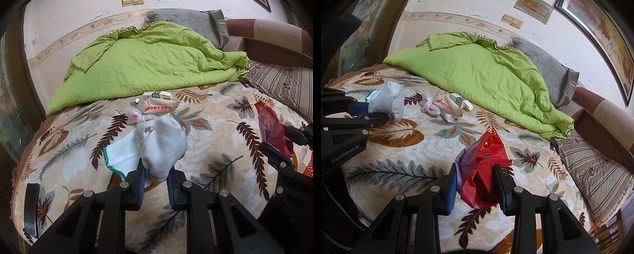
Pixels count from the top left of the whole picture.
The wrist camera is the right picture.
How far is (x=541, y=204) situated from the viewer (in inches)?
2.39

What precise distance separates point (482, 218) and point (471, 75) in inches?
25.09

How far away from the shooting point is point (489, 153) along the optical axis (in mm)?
107

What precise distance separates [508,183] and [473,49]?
0.81 meters

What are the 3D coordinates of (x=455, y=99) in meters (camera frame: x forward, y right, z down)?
(0.475, -0.081, -0.146)

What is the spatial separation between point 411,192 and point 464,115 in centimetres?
33.5

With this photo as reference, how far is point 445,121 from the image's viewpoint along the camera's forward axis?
0.37 metres

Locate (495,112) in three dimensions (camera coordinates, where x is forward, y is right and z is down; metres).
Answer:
(0.575, 0.096, -0.112)

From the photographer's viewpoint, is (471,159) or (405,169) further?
(405,169)

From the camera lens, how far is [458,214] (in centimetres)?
16.5

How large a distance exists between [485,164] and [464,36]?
2.808ft

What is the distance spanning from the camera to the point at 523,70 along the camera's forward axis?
0.67 metres

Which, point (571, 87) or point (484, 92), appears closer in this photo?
point (484, 92)

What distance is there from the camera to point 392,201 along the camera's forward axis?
0.06 meters

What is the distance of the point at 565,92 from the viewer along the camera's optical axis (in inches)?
27.84

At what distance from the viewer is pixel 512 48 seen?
0.68 metres

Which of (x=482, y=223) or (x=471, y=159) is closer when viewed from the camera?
(x=471, y=159)
